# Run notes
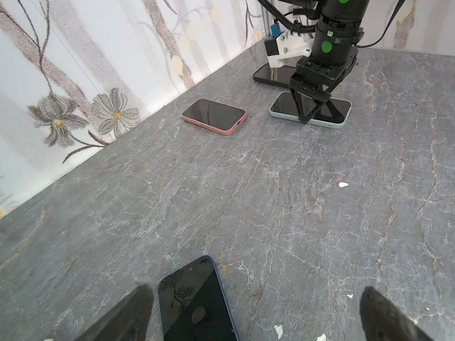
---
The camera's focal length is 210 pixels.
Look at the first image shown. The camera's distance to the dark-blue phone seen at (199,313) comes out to 232 mm.
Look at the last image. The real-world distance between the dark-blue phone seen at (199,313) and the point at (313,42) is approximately 367 mm.
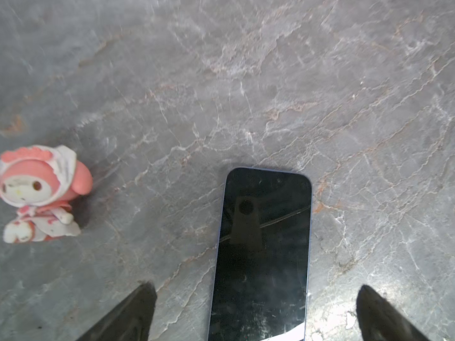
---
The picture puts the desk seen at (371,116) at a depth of 182 mm.
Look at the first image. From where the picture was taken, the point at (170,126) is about 510 mm away.
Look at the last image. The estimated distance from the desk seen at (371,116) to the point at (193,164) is 165 mm.
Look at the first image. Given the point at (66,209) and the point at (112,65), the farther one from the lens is the point at (112,65).
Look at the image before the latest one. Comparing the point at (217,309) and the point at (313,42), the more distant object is the point at (313,42).
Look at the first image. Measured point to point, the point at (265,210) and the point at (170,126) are 317 mm apart.
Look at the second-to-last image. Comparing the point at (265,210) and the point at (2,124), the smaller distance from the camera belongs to the point at (265,210).
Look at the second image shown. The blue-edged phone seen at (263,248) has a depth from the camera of 162 mm.
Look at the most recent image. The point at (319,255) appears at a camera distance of 166 mm.
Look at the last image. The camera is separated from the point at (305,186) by 165 mm.
